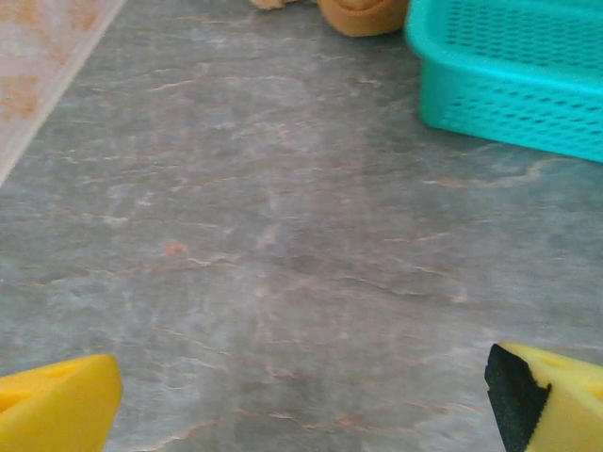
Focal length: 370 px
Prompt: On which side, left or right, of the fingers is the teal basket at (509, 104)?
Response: Going by the photo, right.

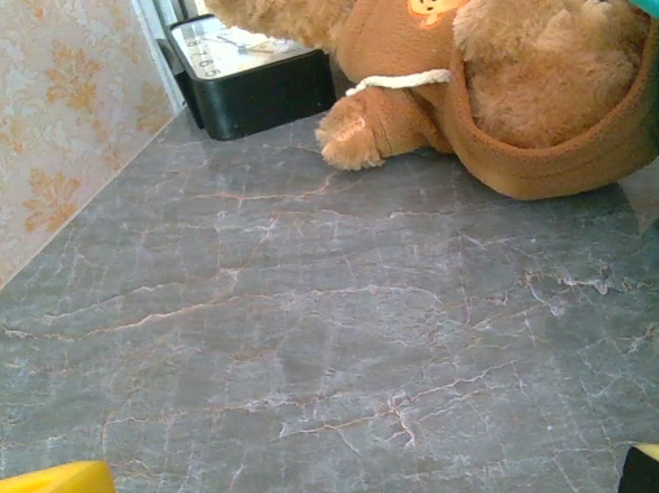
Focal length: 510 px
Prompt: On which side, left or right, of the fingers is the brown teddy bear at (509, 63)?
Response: Going by the photo, right.

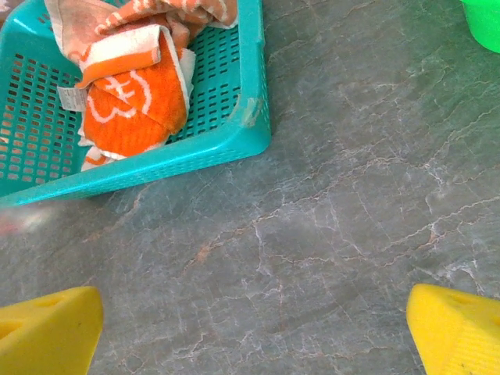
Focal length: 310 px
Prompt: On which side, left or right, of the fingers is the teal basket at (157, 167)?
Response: Going by the photo, left.

